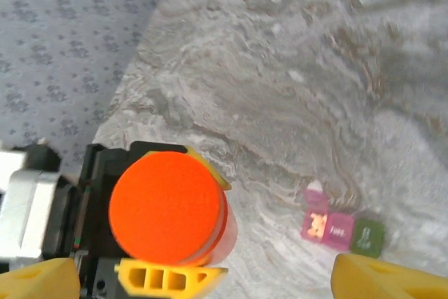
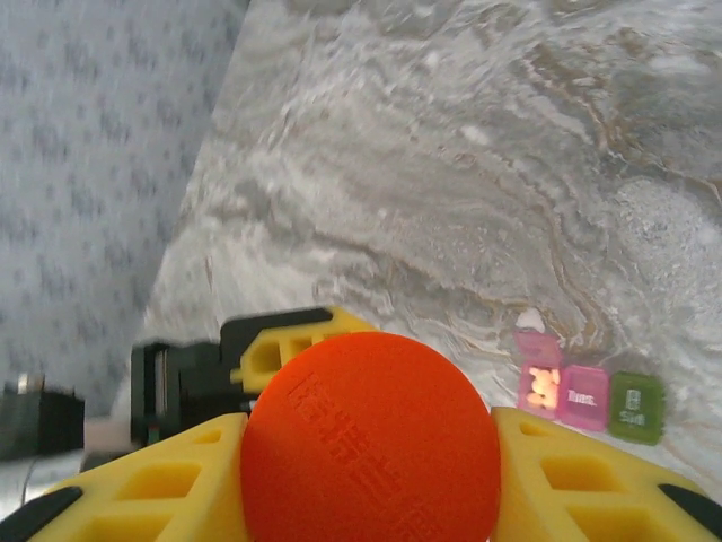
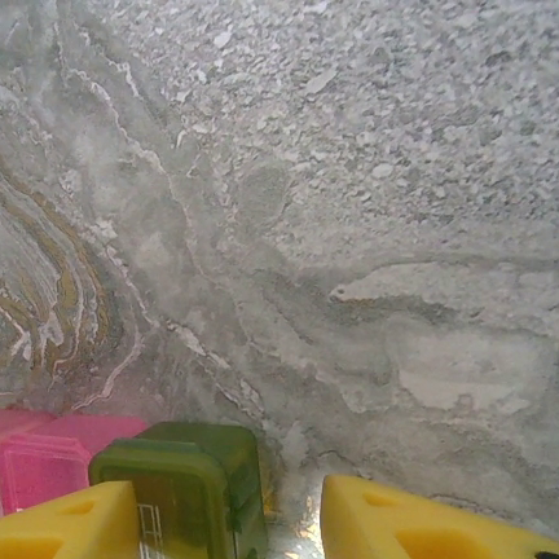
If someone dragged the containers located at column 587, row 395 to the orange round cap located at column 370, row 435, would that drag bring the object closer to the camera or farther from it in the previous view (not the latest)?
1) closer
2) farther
1
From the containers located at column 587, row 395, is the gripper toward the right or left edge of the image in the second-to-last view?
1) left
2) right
1
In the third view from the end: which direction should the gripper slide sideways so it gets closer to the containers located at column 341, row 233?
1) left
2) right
2
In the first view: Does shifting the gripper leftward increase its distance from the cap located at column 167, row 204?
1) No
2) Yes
1
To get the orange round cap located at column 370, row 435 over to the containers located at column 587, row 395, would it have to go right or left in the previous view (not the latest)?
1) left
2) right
2
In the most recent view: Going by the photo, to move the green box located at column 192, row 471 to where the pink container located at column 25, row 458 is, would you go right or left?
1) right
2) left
2
